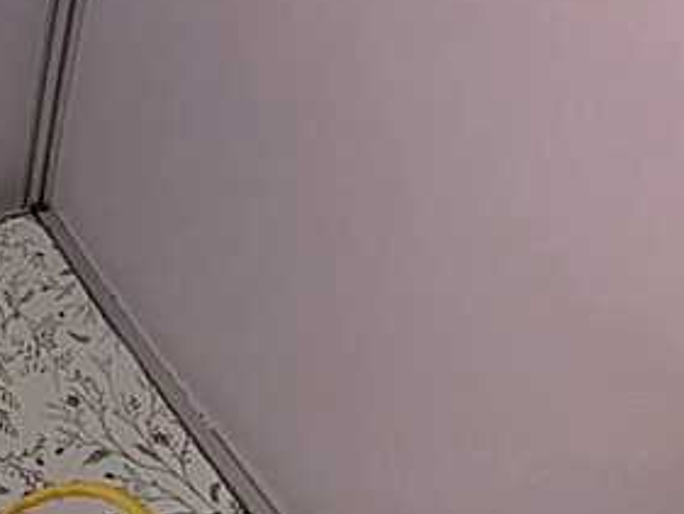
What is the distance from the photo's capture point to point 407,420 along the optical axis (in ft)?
2.043

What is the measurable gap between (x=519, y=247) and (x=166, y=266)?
42.6 cm

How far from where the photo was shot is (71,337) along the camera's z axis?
2.751ft

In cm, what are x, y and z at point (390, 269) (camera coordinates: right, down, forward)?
(3.5, 0.9, 60.8)

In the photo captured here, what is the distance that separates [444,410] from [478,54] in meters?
0.249

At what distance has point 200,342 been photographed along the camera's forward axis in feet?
2.654

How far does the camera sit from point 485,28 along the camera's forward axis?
0.508m

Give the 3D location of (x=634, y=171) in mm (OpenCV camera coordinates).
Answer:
(167, -44, 454)

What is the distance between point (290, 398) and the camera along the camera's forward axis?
0.722 metres

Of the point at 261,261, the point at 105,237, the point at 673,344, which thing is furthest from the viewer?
the point at 105,237

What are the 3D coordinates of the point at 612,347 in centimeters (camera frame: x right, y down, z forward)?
(16.3, 5.7, 48.5)

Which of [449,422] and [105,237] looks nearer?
[449,422]

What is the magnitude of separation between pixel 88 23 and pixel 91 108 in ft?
0.322

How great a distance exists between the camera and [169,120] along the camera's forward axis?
0.783m

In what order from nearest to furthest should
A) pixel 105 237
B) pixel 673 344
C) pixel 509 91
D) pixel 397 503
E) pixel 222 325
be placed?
pixel 673 344, pixel 509 91, pixel 397 503, pixel 222 325, pixel 105 237

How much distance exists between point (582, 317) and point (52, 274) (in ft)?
2.048

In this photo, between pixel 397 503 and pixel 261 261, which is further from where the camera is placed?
pixel 261 261

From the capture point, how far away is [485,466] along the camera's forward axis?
1.883ft

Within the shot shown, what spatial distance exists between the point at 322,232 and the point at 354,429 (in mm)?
162

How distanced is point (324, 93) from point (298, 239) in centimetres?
12.5

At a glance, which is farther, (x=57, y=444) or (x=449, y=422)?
(x=57, y=444)

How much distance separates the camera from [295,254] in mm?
682

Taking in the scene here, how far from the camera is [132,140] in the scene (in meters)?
0.843
